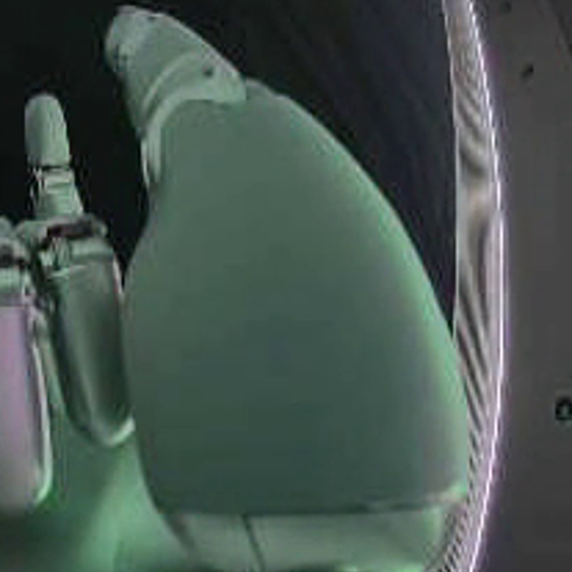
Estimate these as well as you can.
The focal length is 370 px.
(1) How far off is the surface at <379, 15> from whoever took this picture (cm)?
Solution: Depth: 143.6 cm.
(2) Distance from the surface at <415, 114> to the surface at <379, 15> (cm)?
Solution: Roughly 39.5 cm.
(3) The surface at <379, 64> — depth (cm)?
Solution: The camera is 136.6 cm from the surface at <379, 64>.
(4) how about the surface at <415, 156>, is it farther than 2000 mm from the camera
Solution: no
